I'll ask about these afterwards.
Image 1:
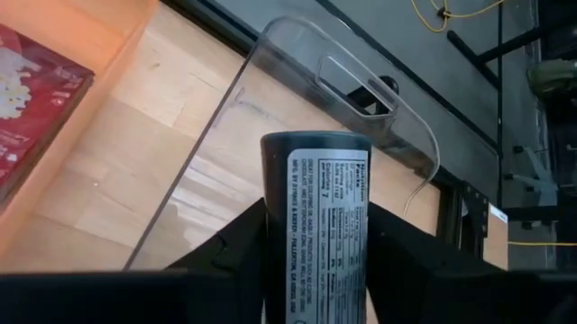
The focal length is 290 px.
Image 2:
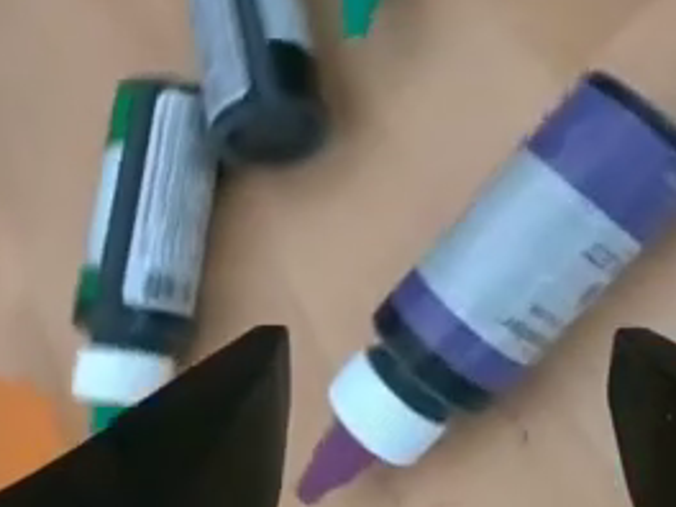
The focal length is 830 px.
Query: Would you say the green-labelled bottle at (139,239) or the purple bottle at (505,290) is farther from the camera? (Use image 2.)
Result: The green-labelled bottle
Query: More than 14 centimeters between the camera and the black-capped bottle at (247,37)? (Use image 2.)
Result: Yes
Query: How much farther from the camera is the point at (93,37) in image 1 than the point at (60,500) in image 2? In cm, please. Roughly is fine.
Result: 15 centimeters
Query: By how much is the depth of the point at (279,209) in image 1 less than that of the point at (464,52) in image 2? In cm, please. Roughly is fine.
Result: 15 centimeters
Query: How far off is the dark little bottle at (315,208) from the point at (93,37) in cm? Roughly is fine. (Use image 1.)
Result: Roughly 23 centimeters
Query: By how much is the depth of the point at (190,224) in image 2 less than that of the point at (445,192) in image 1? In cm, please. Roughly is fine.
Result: 15 centimeters
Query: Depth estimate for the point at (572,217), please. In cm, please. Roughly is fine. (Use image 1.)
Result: Roughly 144 centimeters
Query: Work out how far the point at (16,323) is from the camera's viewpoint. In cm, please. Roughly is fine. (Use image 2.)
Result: Roughly 31 centimeters
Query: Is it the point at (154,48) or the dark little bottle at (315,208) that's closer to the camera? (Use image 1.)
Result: The dark little bottle at (315,208)
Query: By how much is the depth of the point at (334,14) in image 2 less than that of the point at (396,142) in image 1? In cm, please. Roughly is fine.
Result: 10 centimeters
